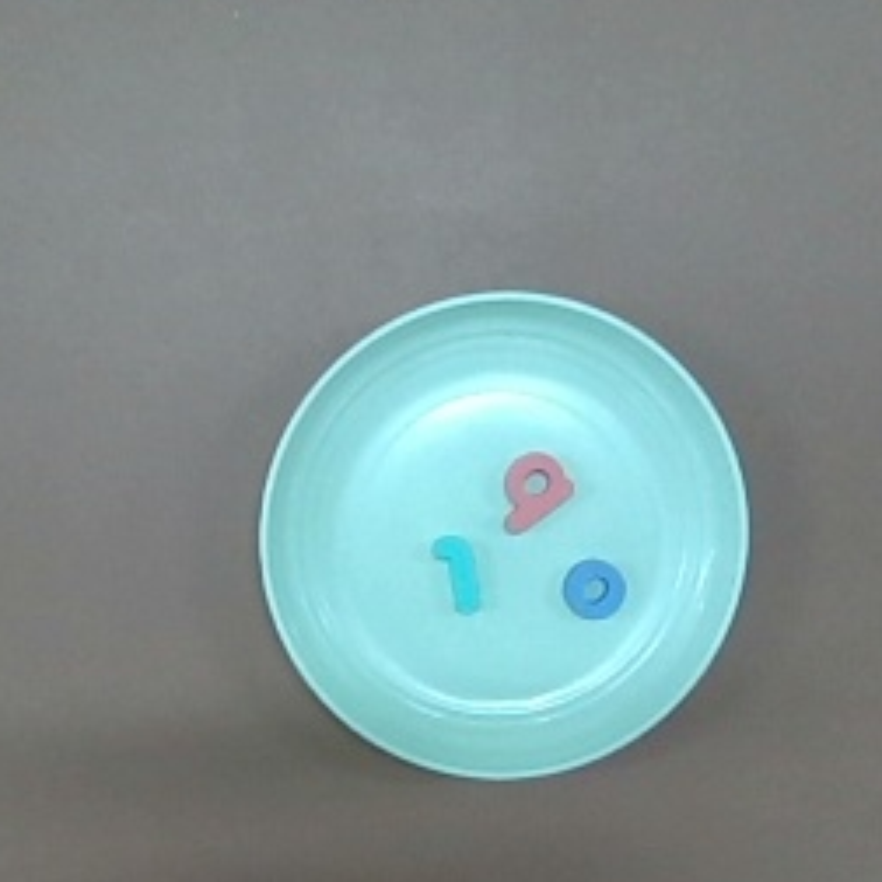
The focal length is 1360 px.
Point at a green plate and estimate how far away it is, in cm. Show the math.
Location: (505, 512)
Opposite edges: (300, 671), (708, 400)
Size in pixels = √((708 - 300)² + (671 - 400)²) = 490 px
Physical size ≈ 19.7 cm
Depth = focal length · physical size / size in pixels = 1360 · 19.7 / 490 = 54.7 cm
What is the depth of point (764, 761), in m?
0.590
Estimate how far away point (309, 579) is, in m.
0.558
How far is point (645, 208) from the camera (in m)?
0.553
